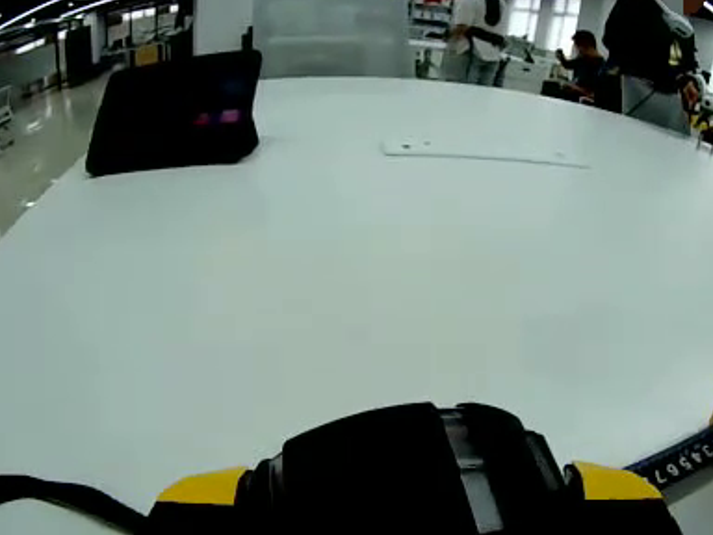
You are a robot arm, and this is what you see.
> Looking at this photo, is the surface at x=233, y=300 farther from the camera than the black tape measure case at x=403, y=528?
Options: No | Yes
Yes
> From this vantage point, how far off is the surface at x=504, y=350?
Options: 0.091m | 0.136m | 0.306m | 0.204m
0.204m
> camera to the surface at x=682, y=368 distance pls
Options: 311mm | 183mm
183mm
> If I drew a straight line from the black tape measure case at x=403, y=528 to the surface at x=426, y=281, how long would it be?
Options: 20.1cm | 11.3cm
20.1cm
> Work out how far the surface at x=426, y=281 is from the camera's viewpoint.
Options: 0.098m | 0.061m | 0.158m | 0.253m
0.253m
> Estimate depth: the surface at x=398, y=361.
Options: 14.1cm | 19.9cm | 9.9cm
19.9cm
